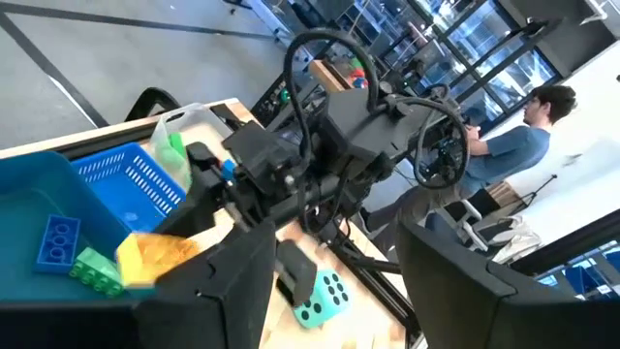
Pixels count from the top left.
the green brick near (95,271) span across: 3.6 cm
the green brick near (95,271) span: 5.8 cm
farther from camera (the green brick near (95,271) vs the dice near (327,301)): the dice
